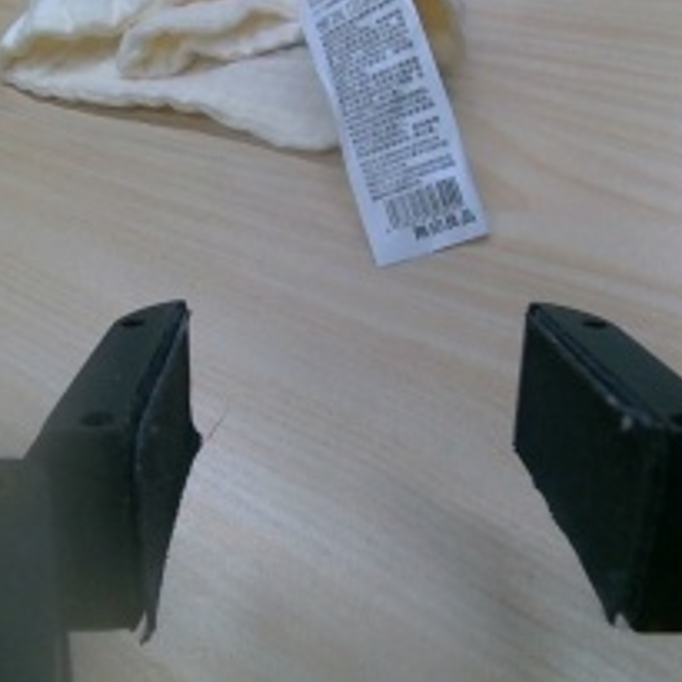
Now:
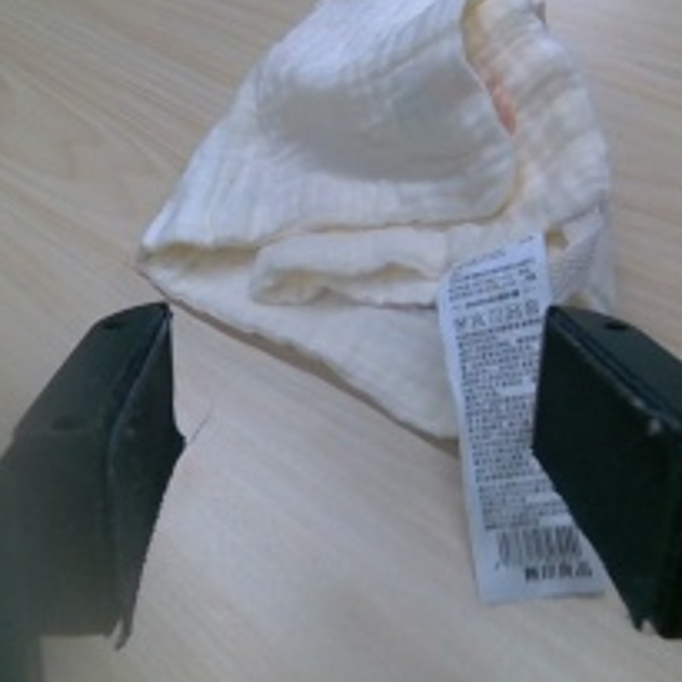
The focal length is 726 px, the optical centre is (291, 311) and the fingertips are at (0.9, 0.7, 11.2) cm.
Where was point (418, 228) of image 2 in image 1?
out of view
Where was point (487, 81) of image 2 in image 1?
out of view
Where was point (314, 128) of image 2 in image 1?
out of view
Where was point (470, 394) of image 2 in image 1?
[341, 82]
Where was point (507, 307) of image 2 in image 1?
out of view
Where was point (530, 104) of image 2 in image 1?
out of view
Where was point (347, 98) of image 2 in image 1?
out of view
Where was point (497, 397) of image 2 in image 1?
[365, 77]
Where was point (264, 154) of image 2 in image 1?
out of view
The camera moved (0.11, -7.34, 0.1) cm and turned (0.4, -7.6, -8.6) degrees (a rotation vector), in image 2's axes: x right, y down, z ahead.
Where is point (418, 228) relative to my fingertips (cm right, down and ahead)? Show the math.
Match in image 1: out of view, so can't triangulate
Depth by eye ≈ 22.4 cm
Right of the camera = (x − centre x) × depth ÷ focal length = (418 − 291) × 22.4 ÷ 726 = 3.9 cm
Down from the camera = (y − centre y) × depth ÷ focal length = (228 − 311) × 22.4 ÷ 726 = -2.6 cm
Offset = (right, down, depth) − fingertips = (3.9, -2.6, 22.4) − (0.9, 0.7, 11.2) = (3.0, -3.3, 11.2) cm
Would the fingertips close on that exact spot? no
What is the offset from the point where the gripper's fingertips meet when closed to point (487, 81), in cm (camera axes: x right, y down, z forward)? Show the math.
Match in image 1: out of view, so can't triangulate
Depth by eye ≈ 19.7 cm
Right of the camera = (x − centre x) × depth ÷ focal length = (487 − 291) × 19.7 ÷ 726 = 5.3 cm
Down from the camera = (y − centre y) × depth ÷ focal length = (81 − 311) × 19.7 ÷ 726 = -6.2 cm
Offset = (right, down, depth) − fingertips = (5.3, -6.2, 19.7) − (0.9, 0.7, 11.2) = (4.4, -6.9, 8.5) cm
Would the fingertips close on that exact spot? no
